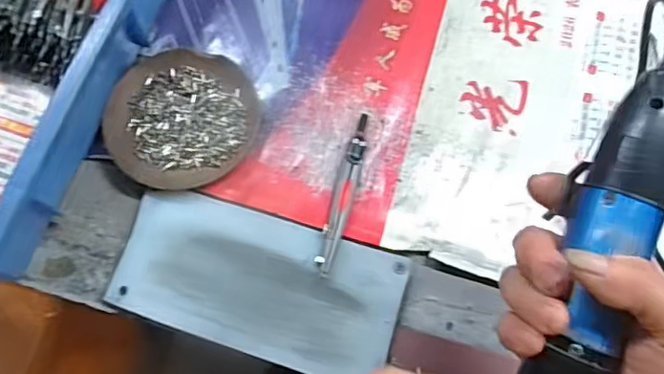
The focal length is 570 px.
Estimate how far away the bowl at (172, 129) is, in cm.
44.3
